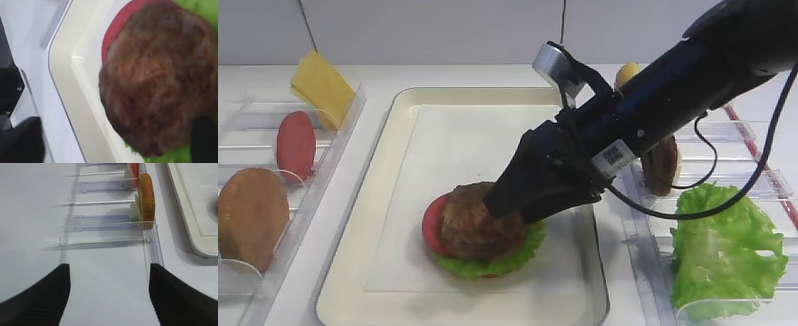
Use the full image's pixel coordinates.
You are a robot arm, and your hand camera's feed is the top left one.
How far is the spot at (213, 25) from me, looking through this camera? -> 136 mm.
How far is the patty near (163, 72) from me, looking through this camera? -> 136 mm.
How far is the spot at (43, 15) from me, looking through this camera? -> 352 mm.
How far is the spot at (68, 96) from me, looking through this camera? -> 258 mm.
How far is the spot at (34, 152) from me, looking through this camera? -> 111 mm.
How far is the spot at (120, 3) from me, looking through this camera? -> 228 mm.
